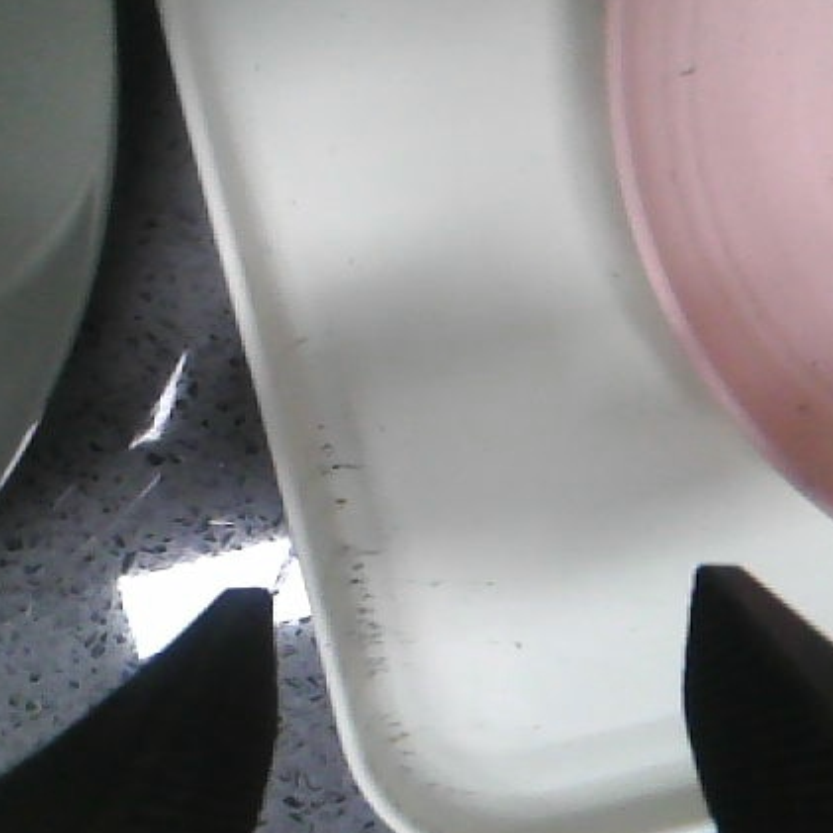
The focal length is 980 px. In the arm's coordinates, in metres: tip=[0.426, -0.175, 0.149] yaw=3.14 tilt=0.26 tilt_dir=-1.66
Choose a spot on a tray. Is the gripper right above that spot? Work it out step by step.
Tray: pixel (513, 469)
Spot straight below the gripper: (461, 510)
Error right in the picture: about 0.010 m
Error up in the picture: about 0.008 m
Picture right, in the arm's axes = (cos(yaw), sin(yaw)) = (cos(3.14), sin(3.14)) = (-1.000, 0.002)
Picture up, in the arm's axes = (-sin(yaw), cos(yaw)) = (-0.002, -1.000)
Move = error right * picture right + error up * picture up = 0.010 * (-1.000, 0.002) + 0.008 * (-0.002, -1.000) = (-0.010, -0.008) m
Target = tip + move = (0.426, -0.175) + (-0.010, -0.008) = (0.416, -0.183) m
Distance to move = sqrt((-0.010)^2 + (-0.008)^2) = 0.013 m
Lined up (within 0.02 m)? 0.013 < 0.02, so yes
